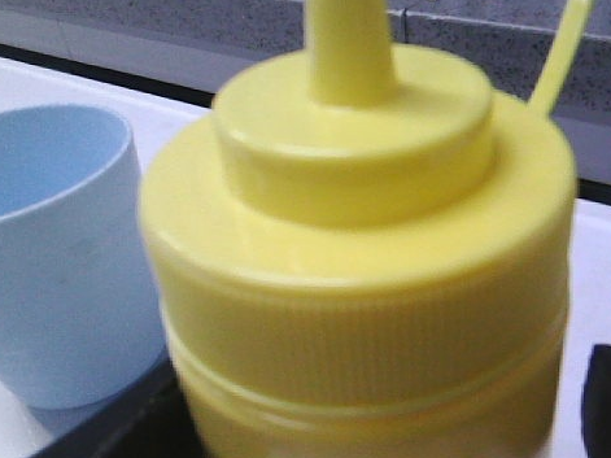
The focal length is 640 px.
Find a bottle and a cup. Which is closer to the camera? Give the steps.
Bottle: pixel (356, 229), depth ≈ 7.6 cm
Cup: pixel (70, 306), depth ≈ 18.7 cm
Depths: 7.6 < 18.7
Closer: bottle
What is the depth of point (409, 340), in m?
0.072
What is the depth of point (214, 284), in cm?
7.1
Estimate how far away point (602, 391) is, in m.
0.106
